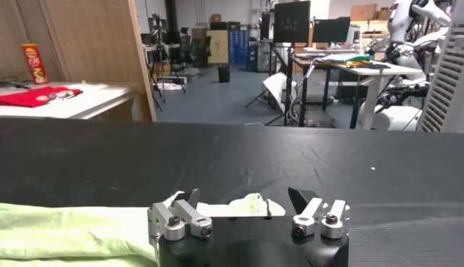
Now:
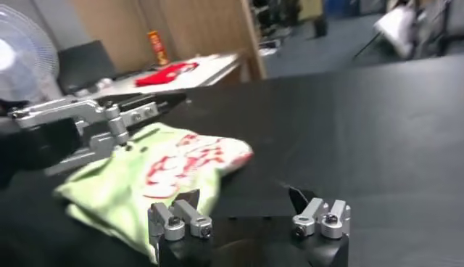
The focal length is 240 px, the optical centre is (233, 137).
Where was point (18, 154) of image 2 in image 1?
out of view
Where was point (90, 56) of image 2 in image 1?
out of view
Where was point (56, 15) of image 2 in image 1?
out of view
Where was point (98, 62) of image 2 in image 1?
out of view
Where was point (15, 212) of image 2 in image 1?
out of view
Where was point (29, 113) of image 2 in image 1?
out of view
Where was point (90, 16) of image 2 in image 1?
out of view
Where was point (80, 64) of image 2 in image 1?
out of view
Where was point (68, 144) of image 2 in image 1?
out of view
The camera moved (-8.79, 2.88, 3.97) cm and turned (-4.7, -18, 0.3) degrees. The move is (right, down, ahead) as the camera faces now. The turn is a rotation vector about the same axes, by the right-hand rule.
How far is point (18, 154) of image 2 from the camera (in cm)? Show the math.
Same point in image 1: out of view, so can't triangulate
Estimated depth ≈ 20.5 cm
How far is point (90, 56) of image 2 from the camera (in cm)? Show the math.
Same point in image 1: out of view, so can't triangulate
Estimated depth ≈ 147.1 cm
